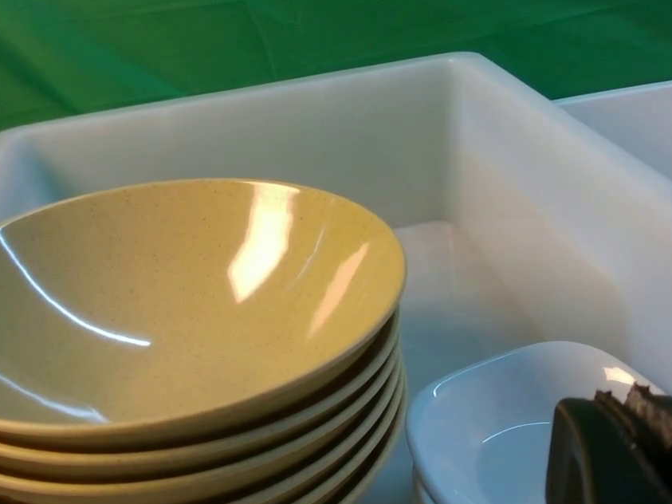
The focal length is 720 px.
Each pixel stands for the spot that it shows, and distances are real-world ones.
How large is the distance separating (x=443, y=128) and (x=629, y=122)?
0.18m

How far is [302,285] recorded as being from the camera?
0.39 m

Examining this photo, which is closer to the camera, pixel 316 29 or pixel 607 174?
pixel 607 174

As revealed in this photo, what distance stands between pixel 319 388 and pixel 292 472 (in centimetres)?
3.3

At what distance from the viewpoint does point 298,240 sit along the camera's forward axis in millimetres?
402

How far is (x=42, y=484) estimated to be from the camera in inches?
9.45

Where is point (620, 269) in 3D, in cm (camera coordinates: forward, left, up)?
(39.2, -15.5, -1.0)

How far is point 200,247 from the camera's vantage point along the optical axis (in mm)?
422

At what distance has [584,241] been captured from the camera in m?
0.43

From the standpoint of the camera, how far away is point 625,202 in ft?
1.25

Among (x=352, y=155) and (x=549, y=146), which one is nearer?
(x=549, y=146)

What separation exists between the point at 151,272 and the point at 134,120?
0.734 feet

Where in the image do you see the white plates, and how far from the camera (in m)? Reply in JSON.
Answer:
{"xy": [490, 427], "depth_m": 0.365}

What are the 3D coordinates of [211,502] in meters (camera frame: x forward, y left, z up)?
(0.254, 0.044, -0.089)

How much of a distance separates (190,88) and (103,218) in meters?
0.23

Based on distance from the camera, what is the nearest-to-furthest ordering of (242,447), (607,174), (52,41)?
1. (242,447)
2. (607,174)
3. (52,41)

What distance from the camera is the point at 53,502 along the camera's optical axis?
0.25 metres

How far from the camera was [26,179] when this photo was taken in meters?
0.57
